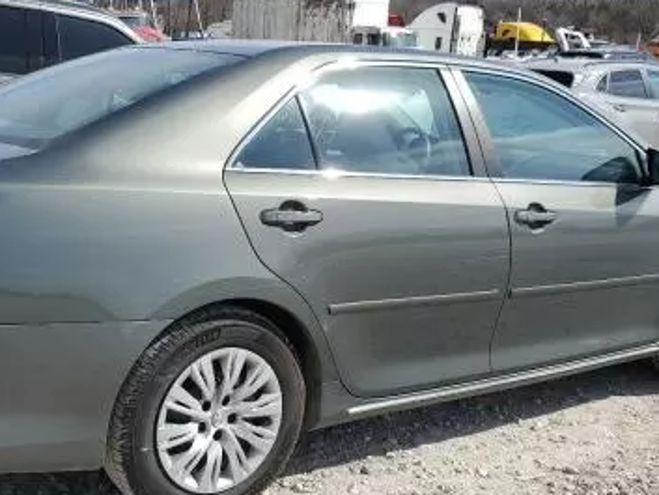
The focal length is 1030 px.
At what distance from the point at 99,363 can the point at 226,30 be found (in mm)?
39405

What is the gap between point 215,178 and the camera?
10.6 feet

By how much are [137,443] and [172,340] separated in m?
0.33

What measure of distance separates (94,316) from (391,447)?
164 cm

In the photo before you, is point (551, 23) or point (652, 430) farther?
point (551, 23)

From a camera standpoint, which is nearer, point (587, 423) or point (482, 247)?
point (482, 247)

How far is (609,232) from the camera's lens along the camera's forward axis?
440 cm

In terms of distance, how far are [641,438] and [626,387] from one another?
0.66 meters

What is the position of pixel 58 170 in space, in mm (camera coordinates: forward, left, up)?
(2968, 789, 223)

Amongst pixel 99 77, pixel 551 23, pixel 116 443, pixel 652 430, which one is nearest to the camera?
pixel 116 443

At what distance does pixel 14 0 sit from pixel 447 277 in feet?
15.6

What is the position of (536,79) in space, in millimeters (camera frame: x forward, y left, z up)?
(4423, -866, 703)

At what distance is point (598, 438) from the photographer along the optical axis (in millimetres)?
4439

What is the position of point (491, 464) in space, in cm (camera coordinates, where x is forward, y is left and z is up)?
(407, -64, -85)

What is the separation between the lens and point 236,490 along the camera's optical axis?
3389 mm

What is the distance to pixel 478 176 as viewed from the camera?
3.99m

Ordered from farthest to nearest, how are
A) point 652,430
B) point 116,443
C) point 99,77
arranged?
point 652,430 → point 99,77 → point 116,443

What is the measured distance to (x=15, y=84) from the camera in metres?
3.98

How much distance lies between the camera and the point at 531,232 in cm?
407

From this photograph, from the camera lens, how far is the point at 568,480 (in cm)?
398

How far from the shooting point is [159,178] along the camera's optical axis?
3.11 m

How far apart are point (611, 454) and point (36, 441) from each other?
95.1 inches

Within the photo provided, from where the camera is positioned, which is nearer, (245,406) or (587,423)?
(245,406)
